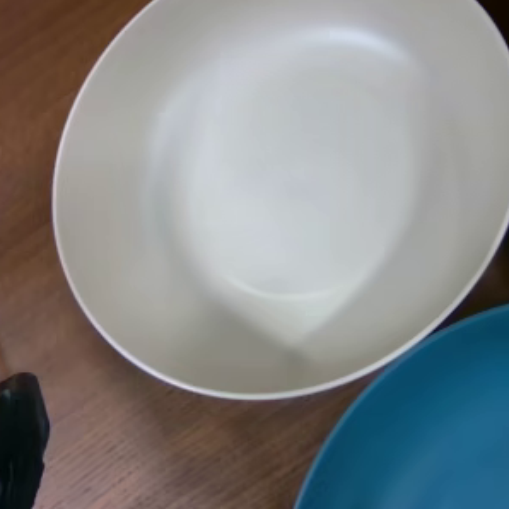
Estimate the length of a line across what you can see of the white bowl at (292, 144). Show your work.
Real size ≈ 19.9 cm
Edge pixels: (84, 308), (494, 27)
Size in the image = √((494 − 84)² + (308 − 27)²) = 497 px
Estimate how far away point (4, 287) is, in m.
0.30
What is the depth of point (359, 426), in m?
0.19
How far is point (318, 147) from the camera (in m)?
0.27
